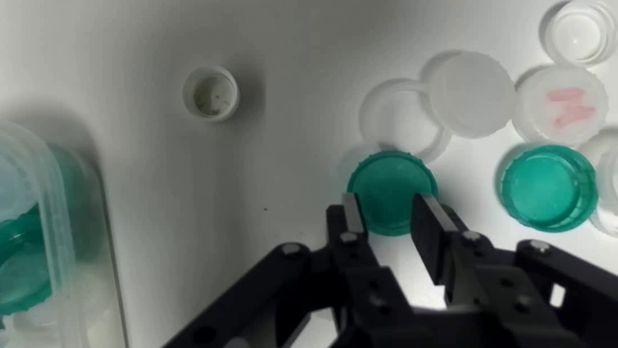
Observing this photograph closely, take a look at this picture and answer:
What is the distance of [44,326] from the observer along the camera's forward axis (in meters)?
0.175

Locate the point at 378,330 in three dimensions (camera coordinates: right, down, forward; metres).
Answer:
(0.014, 0.032, 0.079)

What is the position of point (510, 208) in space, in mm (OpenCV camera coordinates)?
(95, 16, 182)

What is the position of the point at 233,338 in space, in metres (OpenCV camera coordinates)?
(-0.017, 0.036, 0.085)

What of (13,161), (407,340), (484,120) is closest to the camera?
(407,340)

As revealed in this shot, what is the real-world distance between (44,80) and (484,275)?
221mm

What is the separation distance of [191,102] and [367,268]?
13.2 centimetres

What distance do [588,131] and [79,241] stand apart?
233 mm

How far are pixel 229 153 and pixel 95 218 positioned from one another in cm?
7.2

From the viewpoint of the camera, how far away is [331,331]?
0.621 feet

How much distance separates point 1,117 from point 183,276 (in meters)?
0.125

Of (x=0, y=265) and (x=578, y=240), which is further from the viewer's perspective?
(x=578, y=240)

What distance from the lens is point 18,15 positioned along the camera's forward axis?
203 millimetres

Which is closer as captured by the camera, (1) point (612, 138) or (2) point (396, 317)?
(2) point (396, 317)

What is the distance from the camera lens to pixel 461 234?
12.8cm

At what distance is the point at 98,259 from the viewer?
0.187 meters

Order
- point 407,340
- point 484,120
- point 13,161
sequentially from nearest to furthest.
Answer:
point 407,340
point 13,161
point 484,120

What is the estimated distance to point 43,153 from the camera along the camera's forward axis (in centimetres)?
15.9

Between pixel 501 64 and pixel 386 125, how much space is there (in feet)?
0.209

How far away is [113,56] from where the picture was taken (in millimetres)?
200

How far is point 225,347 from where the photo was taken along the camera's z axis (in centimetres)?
8.3

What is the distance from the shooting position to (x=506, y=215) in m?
0.187

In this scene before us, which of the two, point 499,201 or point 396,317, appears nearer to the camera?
point 396,317
